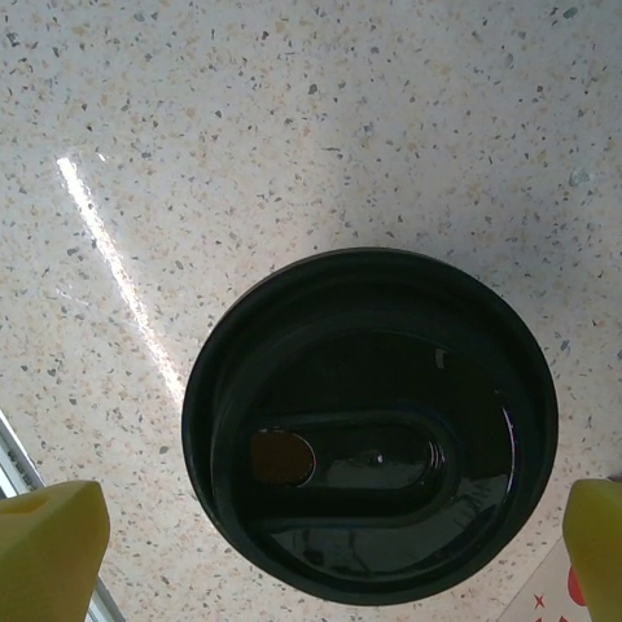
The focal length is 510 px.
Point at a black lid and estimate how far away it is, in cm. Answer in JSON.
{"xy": [372, 420], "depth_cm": 11.0}
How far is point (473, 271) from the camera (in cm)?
22.1
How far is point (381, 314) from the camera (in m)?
0.102
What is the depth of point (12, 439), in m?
0.240
